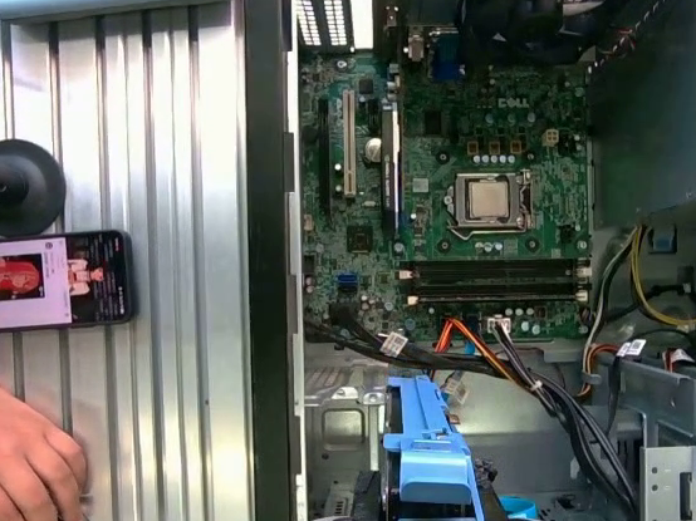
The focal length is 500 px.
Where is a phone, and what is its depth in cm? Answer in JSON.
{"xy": [60, 280], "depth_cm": 41.4}
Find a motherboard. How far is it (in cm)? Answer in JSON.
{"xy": [446, 198], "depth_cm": 41.6}
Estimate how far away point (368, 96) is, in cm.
41.6
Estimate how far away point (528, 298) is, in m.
0.41
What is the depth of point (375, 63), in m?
0.42
